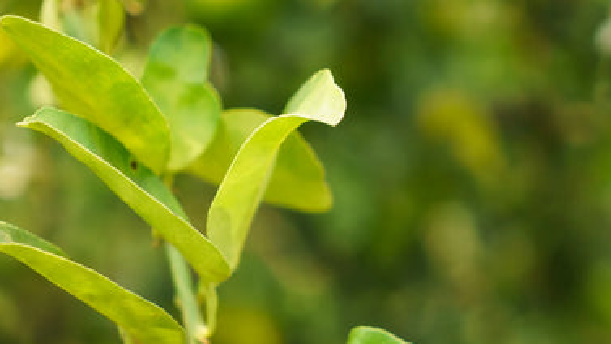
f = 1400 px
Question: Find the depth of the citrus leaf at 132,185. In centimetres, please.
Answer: ~38.7 centimetres

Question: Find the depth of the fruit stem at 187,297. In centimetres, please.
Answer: ~44.5 centimetres

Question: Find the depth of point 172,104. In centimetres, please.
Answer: ~46.1 centimetres

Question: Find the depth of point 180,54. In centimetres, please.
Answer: ~46.3 centimetres

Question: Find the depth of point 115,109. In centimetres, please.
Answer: ~41.8 centimetres

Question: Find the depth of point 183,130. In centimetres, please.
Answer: ~45.8 centimetres

